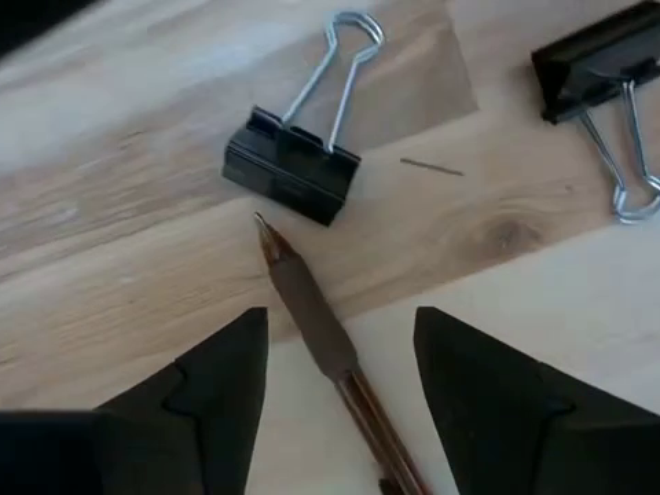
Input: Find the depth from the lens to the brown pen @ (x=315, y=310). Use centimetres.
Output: 13
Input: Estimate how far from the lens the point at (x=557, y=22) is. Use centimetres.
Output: 13
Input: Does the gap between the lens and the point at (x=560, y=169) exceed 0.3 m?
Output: No
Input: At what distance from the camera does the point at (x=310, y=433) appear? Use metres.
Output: 0.13
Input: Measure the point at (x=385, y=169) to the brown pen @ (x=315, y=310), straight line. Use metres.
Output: 0.04
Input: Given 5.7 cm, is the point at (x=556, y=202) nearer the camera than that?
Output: No
